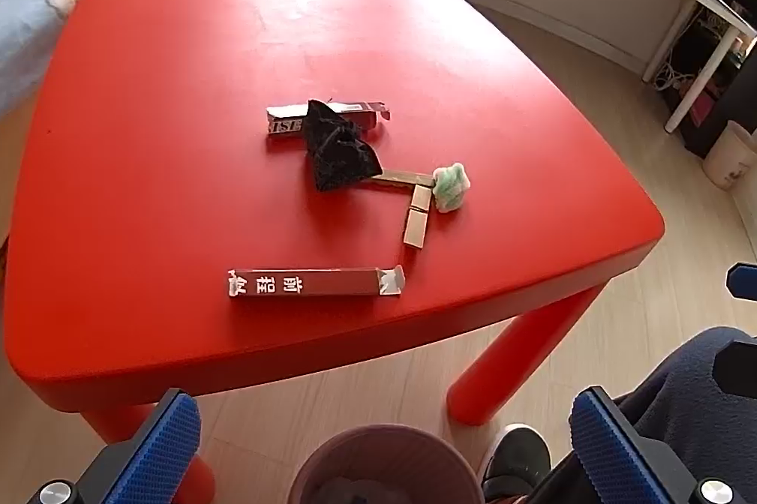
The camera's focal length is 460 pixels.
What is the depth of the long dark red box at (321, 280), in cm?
25.5
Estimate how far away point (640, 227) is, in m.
0.357
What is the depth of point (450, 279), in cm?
27.9
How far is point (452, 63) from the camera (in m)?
0.448
